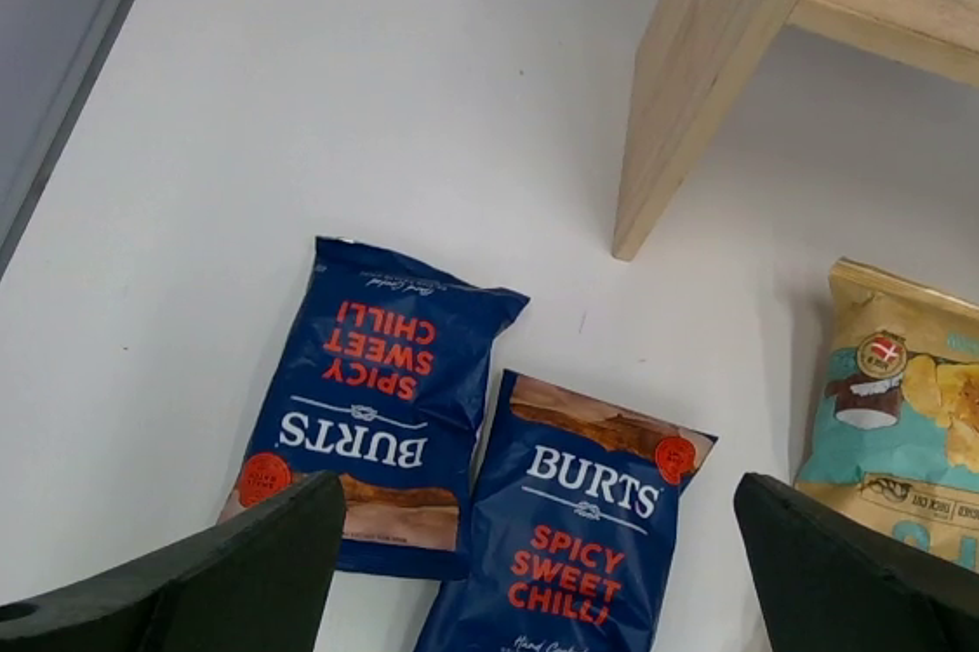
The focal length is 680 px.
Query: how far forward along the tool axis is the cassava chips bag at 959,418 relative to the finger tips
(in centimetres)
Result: 17.4
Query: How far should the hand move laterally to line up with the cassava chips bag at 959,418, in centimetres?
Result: 24.2 right
